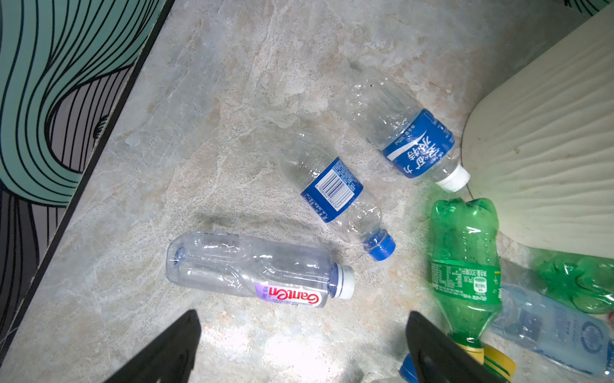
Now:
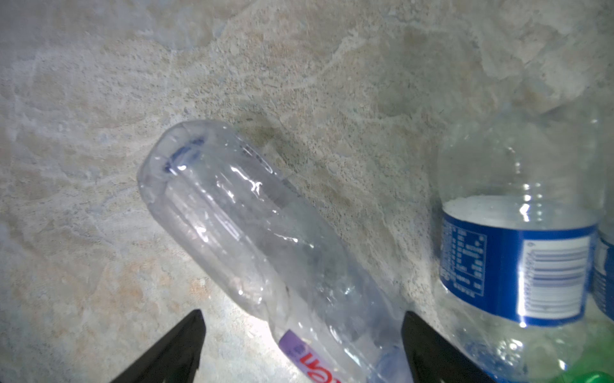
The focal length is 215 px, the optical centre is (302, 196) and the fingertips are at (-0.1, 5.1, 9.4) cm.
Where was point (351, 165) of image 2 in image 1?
[255, 205]
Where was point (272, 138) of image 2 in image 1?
[214, 221]
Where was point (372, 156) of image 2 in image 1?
[262, 194]
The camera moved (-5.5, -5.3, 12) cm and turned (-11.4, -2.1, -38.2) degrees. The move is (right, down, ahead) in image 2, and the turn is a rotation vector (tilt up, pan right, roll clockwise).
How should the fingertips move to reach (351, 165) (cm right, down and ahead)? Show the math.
Match in image 1: (255, 205)
Lens distortion: small
Without the rotation = (255, 205) rotated by (11.4, 2.1, 38.2) degrees = (280, 136)
Shift in x = 280 - 351 = -71 px
Pixels from centre = 280 - 302 = -22 px
Depth = (focal length · move right - pixels from centre · move ahead) / shift = (215 · (-5.5) - (-22) · 12) / (-71) = (-1182.5 - (-264)) / (-71) = -918.5 / (-71) = 12.9 cm
Right of the camera = (x - centre x) · depth / focal length = (351 - 302) · 12.9 / 215 = 2.9 cm
Down from the camera = (y - centre y) · depth / focal length = (165 - 196) · 12.9 / 215 = -1.9 cm
Offset = (right, down, depth) - fingertips = (2.9, -1.9, 12.9) - (-0.1, 5.1, 9.4) = (3.0, -7.0, 3.5) cm
Between the fingers? no
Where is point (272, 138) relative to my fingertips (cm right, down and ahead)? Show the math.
Match in image 1: (214, 221)
Lens distortion: small
Without the rotation = (214, 221) rotated by (11.4, 2.1, 38.2) degrees = (238, 123)
Shift in x = 238 - 272 = -34 px
Pixels from centre = 238 - 302 = -64 px
Depth = (focal length · move right - pixels from centre · move ahead) / shift = (215 · (-5.5) - (-64) · 12) / (-34) = (-1182.5 - (-768)) / (-34) = -414.5 / (-34) = 12.2 cm
Right of the camera ≈ -1.7 cm
Down from the camera ≈ -3.1 cm
Offset = (right, down, depth) - fingertips = (-1.7, -3.1, 12.2) - (-0.1, 5.1, 9.4) = (-1.6, -8.2, 2.8) cm
Between the fingers? no
